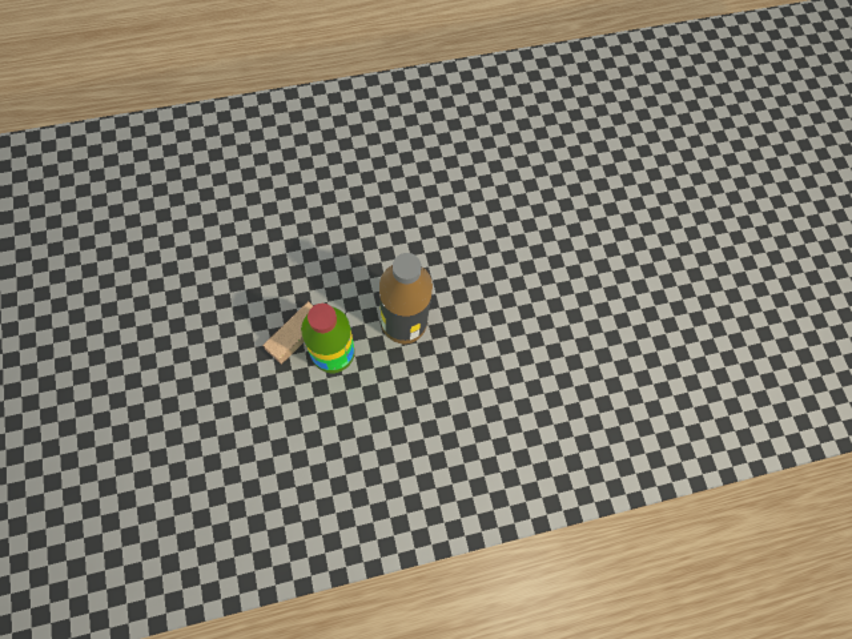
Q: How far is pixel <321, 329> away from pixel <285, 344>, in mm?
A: 130
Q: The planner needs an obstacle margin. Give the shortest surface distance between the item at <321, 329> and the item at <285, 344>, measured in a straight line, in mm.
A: 9
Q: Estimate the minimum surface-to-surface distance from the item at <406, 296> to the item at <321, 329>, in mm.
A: 42
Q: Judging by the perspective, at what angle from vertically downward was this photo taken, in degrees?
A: 20
